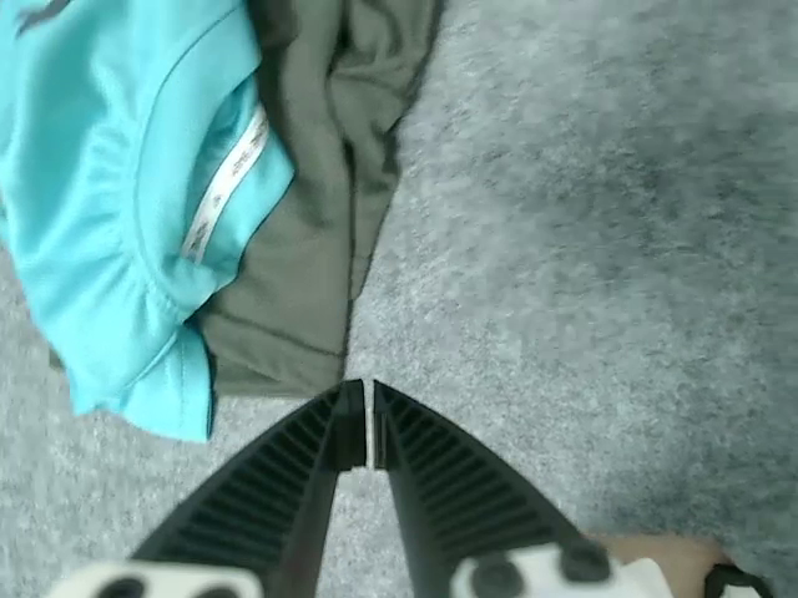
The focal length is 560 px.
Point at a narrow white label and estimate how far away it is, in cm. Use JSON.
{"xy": [247, 150], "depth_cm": 21.7}
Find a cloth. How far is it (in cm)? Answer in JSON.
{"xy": [339, 69], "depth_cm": 21.3}
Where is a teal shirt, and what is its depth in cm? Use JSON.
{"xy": [145, 167], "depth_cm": 20.1}
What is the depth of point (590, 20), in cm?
21.0
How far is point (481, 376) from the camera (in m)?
0.228
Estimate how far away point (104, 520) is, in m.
0.275
